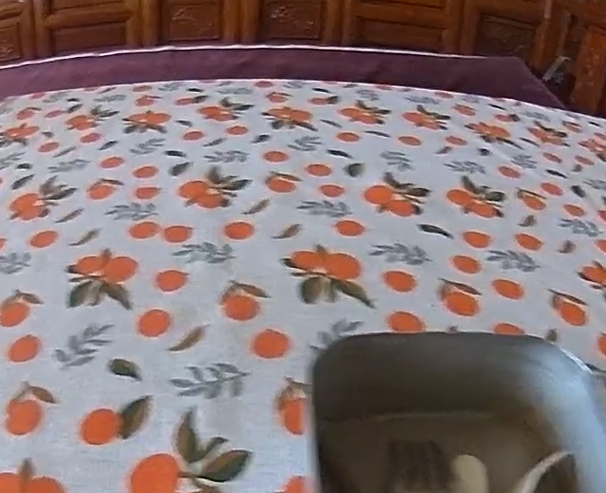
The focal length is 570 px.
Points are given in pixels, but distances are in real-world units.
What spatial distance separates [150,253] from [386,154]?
233mm

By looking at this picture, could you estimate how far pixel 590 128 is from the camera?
0.628m

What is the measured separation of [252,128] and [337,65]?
0.601 metres

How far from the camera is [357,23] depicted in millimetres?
1207

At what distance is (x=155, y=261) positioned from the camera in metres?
0.353

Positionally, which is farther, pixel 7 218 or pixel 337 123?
pixel 337 123

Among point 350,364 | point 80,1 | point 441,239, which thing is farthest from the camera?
point 80,1

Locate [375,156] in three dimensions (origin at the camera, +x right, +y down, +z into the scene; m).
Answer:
(0.062, -0.080, 0.488)

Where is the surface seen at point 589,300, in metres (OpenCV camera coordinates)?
(0.191, 0.029, 0.345)

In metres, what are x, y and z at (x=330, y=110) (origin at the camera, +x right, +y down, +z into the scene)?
(0.026, -0.141, 0.571)

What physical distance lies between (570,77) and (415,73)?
13.08 inches

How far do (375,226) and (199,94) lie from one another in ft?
1.012

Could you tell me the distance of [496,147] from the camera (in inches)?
21.01

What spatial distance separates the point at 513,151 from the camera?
528 mm

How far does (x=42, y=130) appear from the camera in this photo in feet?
1.756

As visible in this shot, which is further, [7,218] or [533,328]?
[7,218]

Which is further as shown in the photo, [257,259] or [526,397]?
[257,259]

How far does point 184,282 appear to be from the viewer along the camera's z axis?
336mm

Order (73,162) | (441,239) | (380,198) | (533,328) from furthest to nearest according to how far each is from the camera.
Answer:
(73,162)
(380,198)
(441,239)
(533,328)

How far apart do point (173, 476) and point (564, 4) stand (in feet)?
4.069

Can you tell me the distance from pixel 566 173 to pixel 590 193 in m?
0.037

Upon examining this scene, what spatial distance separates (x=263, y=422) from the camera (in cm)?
25.3

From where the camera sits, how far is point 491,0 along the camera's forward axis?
1.178 meters
